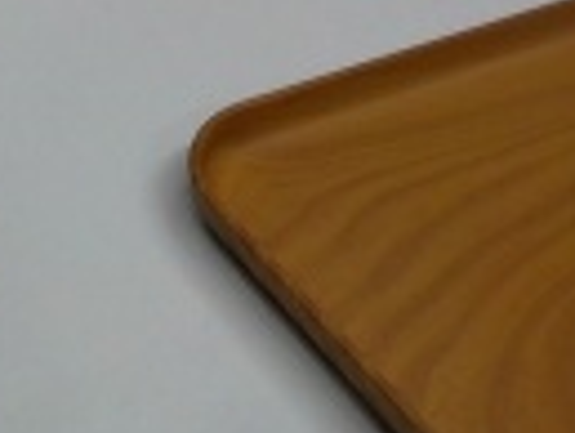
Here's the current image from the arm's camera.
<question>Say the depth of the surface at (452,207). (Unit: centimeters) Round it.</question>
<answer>29</answer>
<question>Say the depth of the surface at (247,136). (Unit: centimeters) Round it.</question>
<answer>29</answer>
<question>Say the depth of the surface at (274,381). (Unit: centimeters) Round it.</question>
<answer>23</answer>
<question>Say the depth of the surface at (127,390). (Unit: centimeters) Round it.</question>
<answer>22</answer>
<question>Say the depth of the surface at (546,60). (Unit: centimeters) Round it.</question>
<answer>36</answer>
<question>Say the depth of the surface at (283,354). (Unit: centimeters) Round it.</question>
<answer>24</answer>
